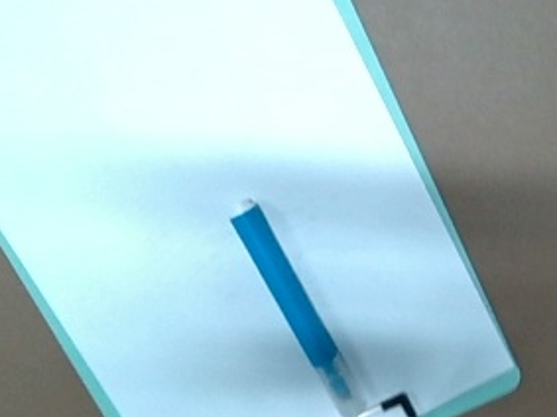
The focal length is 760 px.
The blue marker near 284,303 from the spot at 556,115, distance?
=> 174 mm
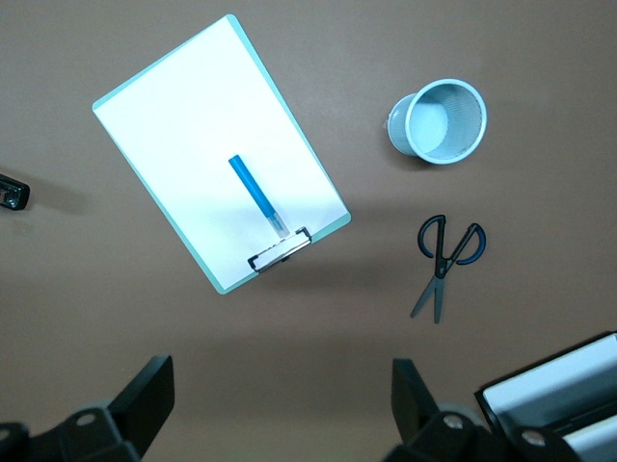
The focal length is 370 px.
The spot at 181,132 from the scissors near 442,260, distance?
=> 403 mm
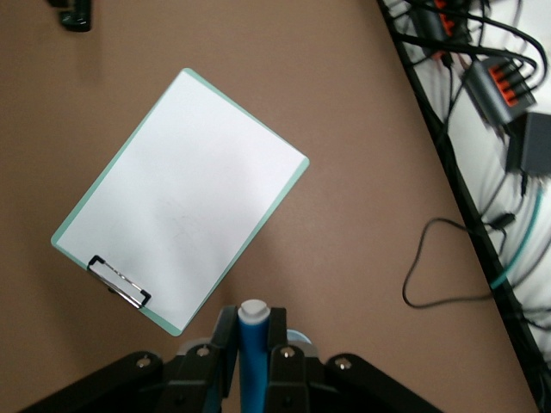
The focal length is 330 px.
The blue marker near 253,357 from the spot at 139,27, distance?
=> 486 mm
